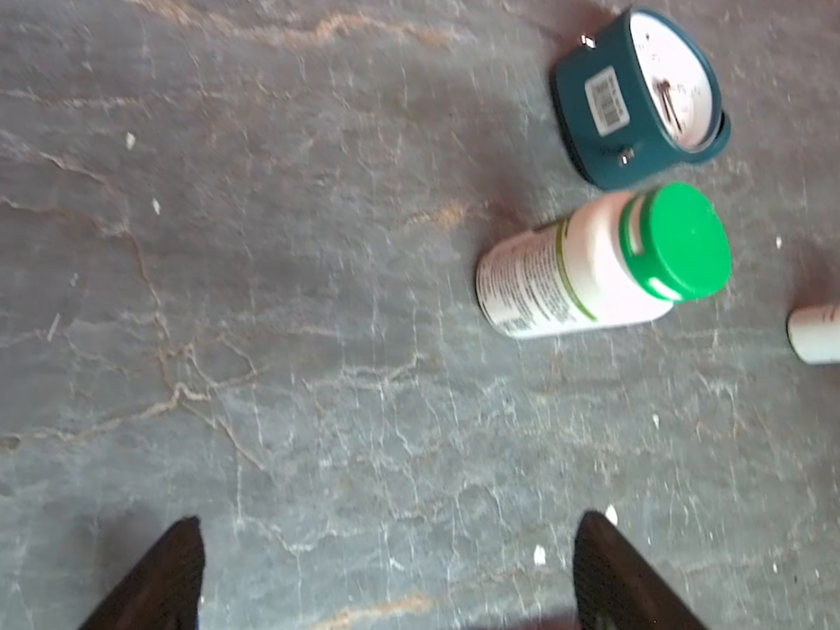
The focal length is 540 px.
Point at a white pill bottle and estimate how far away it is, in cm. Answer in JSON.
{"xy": [634, 255], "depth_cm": 19.6}
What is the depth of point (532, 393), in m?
0.279
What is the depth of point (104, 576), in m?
0.191
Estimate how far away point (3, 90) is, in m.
0.215
